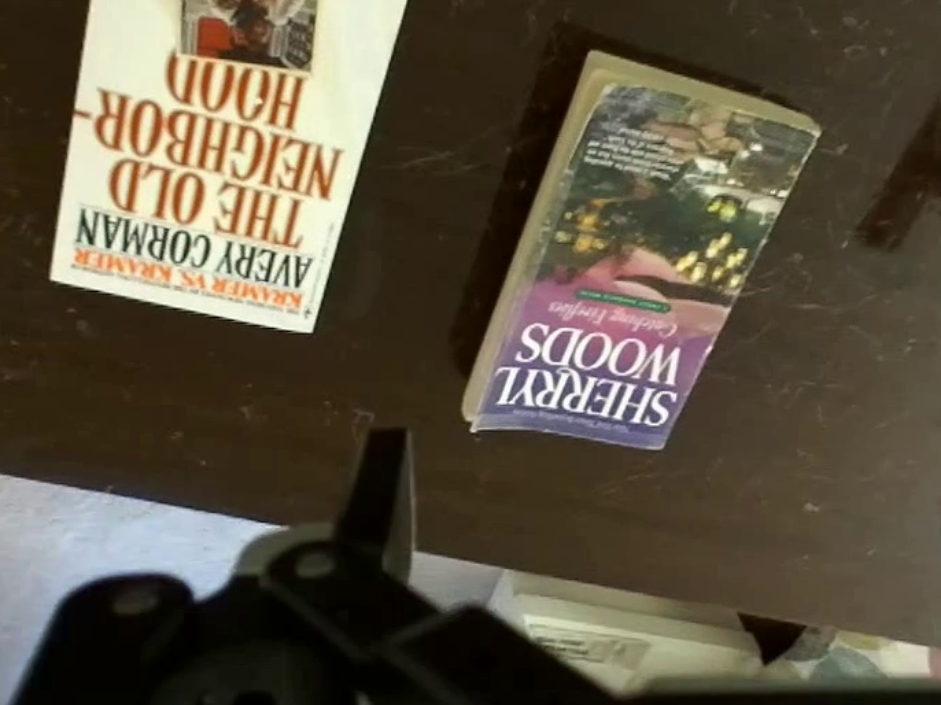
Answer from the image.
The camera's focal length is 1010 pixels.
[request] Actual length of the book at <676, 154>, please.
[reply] 16.8 cm.
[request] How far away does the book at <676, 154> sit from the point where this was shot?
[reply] 40.1 cm.
